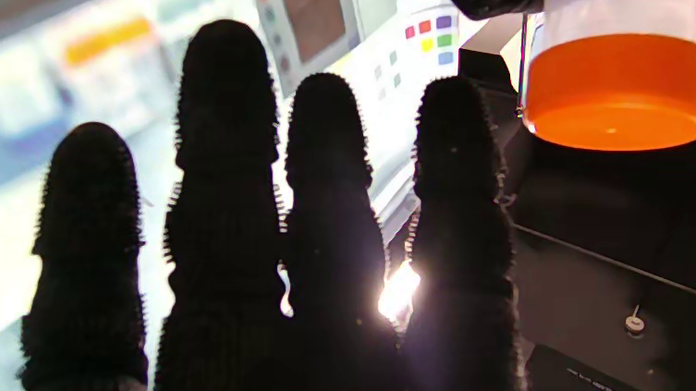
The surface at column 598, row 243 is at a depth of 324 centimeters.
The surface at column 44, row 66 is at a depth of 55 centimeters.
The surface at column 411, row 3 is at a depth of 125 centimeters.
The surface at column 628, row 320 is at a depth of 302 centimeters.
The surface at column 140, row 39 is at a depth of 63 centimeters.
